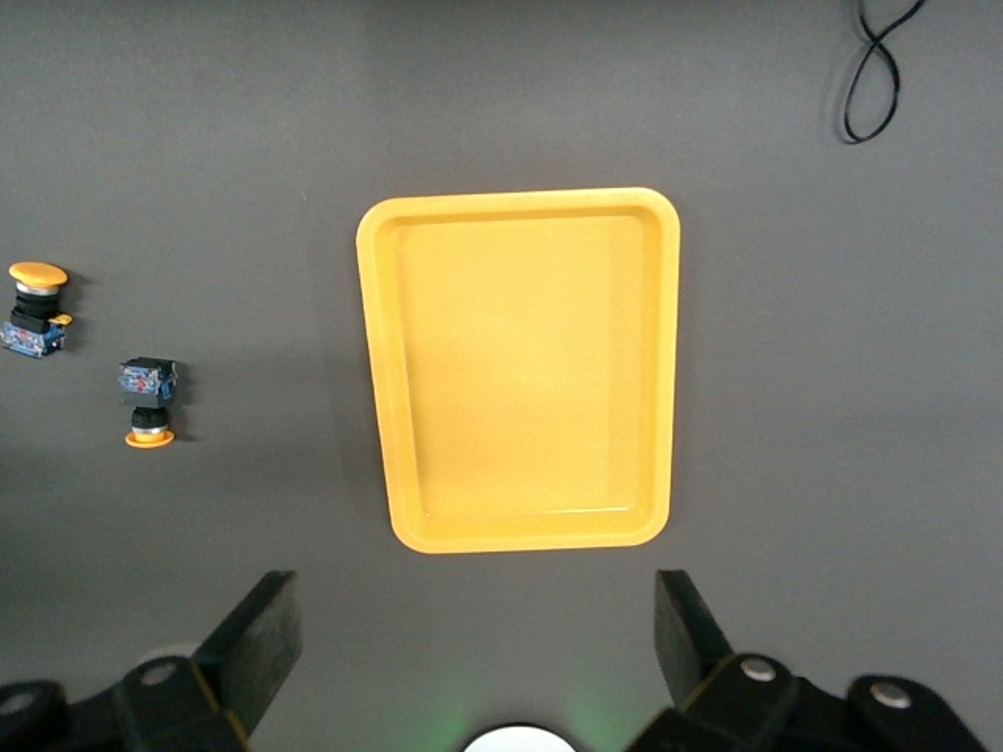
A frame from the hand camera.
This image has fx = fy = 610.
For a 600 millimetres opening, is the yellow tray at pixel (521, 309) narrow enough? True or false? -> True.
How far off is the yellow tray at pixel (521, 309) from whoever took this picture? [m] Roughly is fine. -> 0.54 metres.
